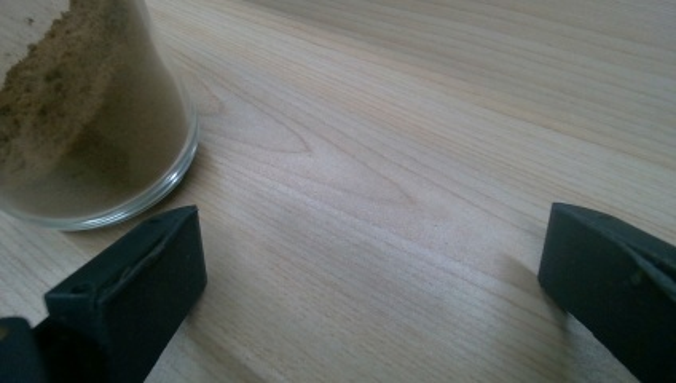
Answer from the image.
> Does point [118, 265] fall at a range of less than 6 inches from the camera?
yes
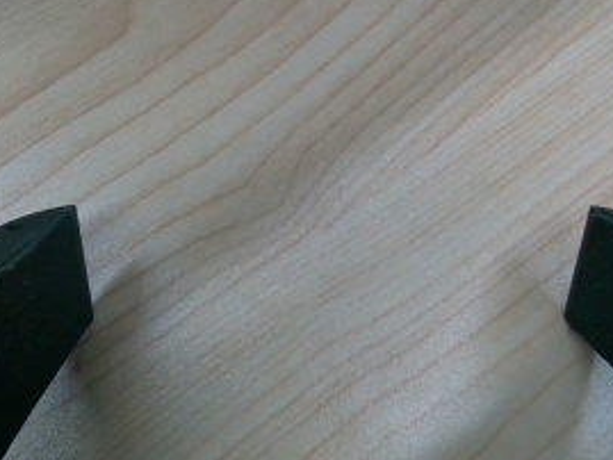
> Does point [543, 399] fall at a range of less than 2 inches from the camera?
no
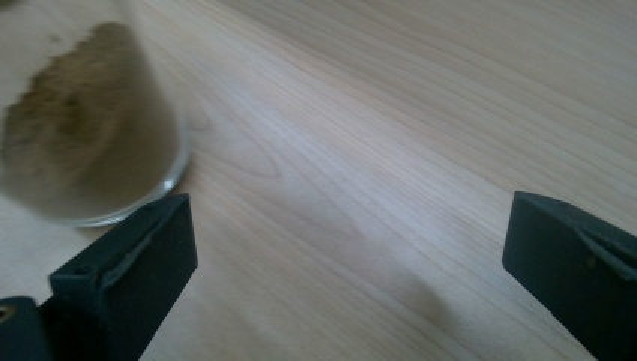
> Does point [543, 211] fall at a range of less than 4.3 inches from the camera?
yes
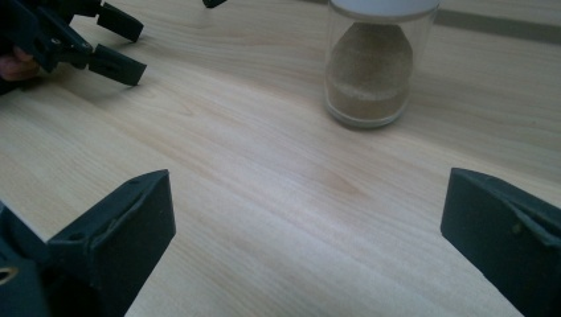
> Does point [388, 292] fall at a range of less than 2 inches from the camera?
no
